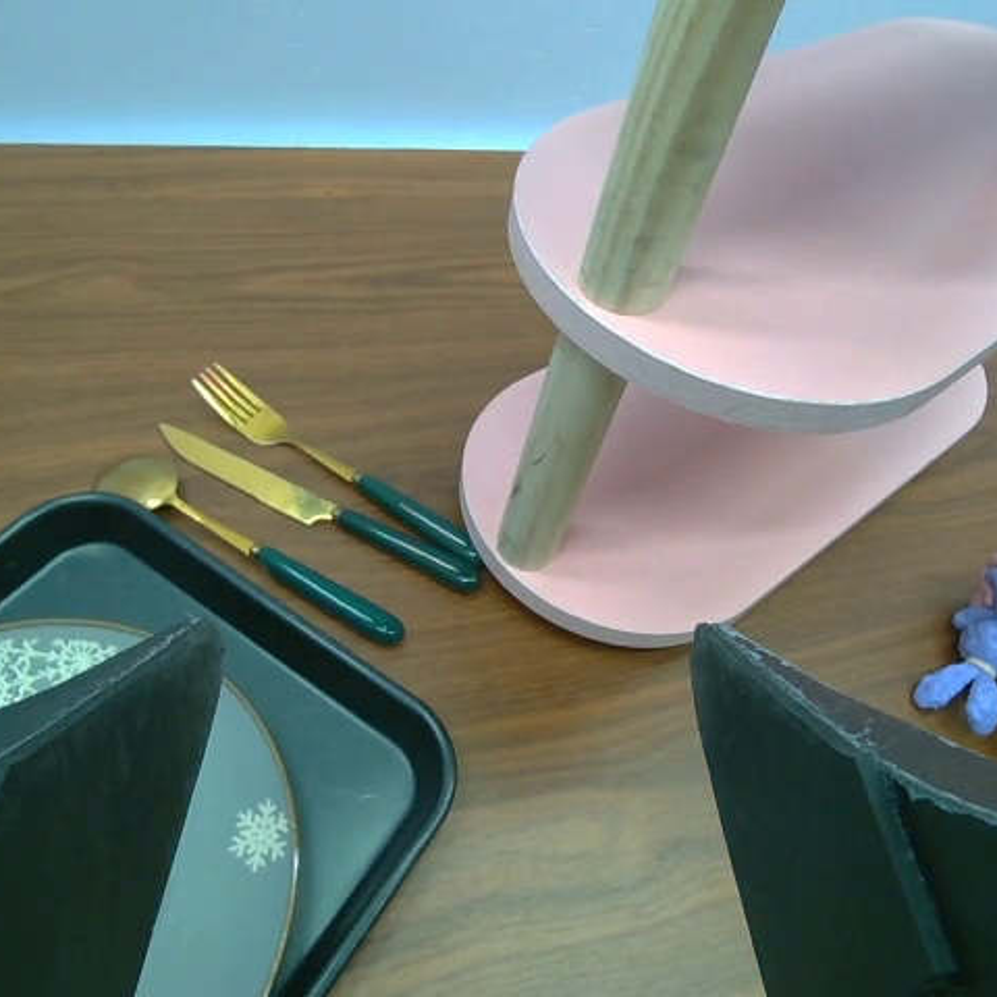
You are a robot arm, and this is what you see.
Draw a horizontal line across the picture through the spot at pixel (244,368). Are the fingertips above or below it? below
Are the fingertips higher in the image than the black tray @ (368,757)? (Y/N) Y
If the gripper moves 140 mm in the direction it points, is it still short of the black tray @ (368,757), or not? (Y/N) N
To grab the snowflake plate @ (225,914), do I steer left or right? left
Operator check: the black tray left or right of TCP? left
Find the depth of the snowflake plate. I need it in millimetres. 300 mm
